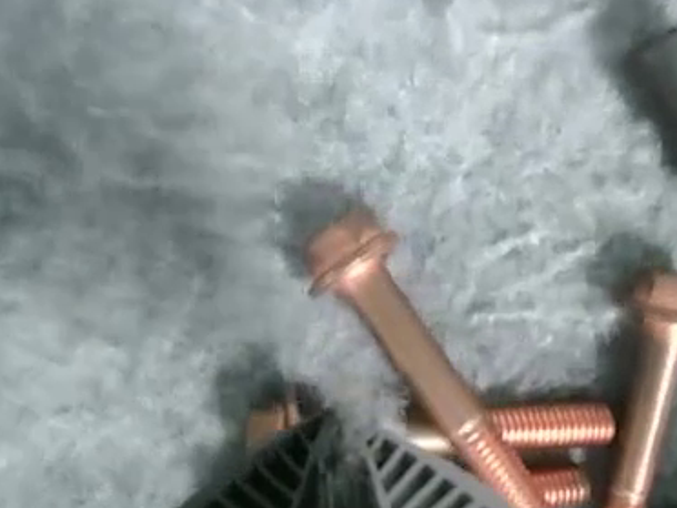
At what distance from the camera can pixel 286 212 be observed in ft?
0.53

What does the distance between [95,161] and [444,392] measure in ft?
0.26

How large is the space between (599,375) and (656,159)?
45 mm

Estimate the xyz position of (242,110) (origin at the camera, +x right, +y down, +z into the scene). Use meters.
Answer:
(-0.018, -0.027, 0.159)

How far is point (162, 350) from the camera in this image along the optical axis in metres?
0.16

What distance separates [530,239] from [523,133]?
0.02 m

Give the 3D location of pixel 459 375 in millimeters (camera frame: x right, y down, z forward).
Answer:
(23, 24, 156)

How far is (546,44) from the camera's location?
162mm

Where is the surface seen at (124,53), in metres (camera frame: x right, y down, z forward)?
(-0.039, -0.037, 0.158)

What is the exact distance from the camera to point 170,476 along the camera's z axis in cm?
16.0

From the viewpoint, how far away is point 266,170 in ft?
0.52

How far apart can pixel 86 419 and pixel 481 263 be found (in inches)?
3.23

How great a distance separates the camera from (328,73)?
160mm

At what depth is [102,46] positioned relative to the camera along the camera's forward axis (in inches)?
6.21

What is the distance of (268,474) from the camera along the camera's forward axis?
116 mm

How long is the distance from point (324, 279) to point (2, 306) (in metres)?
0.06

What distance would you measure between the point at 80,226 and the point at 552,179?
9.1cm

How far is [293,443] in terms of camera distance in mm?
126
